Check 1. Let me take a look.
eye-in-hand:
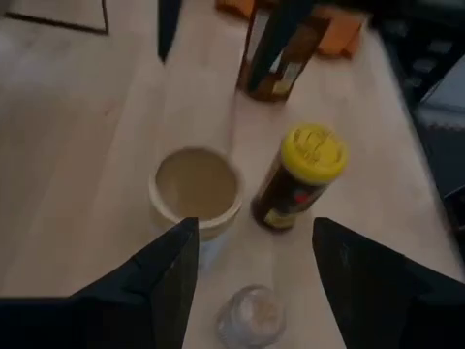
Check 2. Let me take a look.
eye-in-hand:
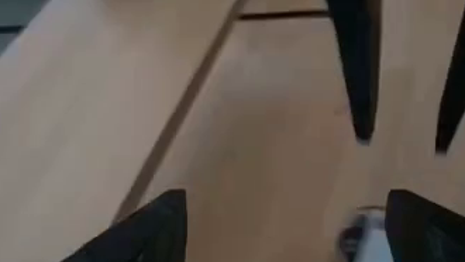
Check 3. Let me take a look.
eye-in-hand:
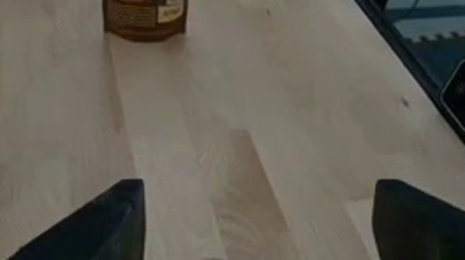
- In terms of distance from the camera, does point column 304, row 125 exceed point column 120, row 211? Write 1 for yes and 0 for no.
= 1
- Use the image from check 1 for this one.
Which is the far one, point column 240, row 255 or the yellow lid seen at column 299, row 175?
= point column 240, row 255
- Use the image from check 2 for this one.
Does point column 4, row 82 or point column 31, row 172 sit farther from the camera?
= point column 4, row 82
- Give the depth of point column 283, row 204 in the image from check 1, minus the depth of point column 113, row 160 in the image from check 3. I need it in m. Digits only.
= -0.116
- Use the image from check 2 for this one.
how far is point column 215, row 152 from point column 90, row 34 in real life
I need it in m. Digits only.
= 0.152
